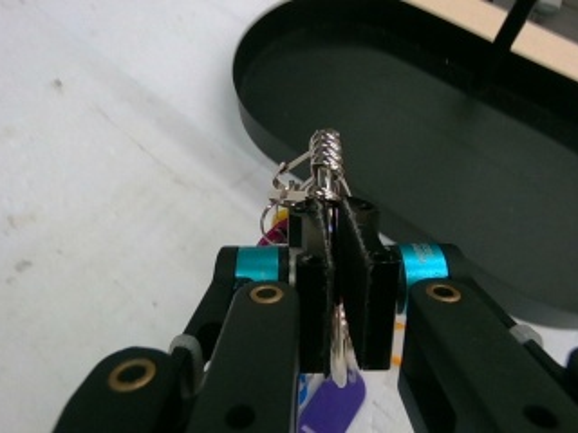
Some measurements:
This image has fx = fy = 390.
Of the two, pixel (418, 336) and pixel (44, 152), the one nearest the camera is pixel (418, 336).
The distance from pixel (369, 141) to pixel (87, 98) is 21 cm.
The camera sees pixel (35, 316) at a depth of 21 cm.
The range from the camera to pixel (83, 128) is 27 cm.
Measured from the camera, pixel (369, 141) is 27 cm away.
